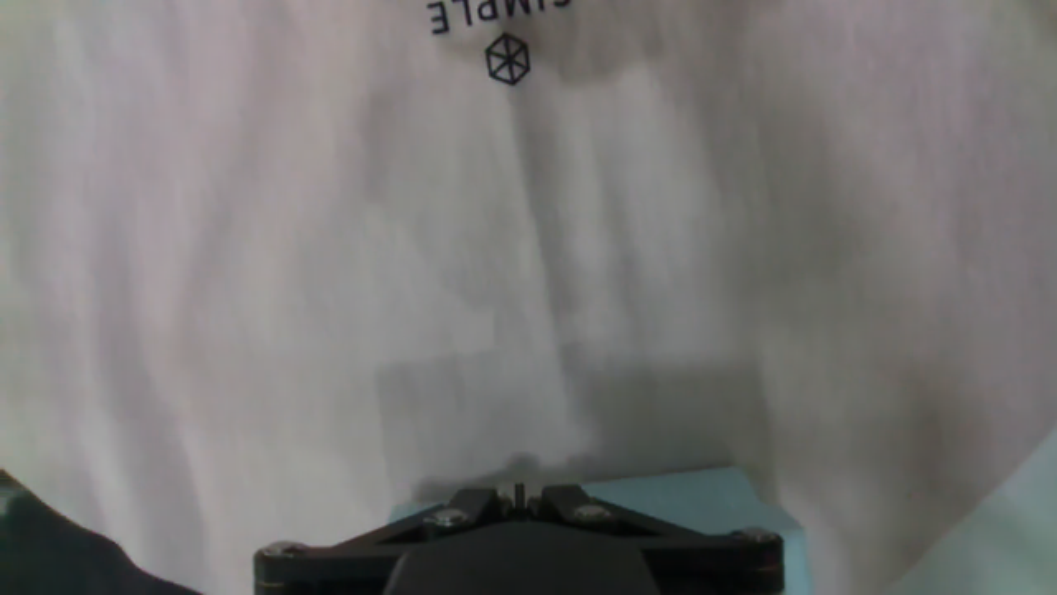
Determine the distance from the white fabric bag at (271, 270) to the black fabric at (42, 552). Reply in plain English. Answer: The distance is about 16.3 cm.
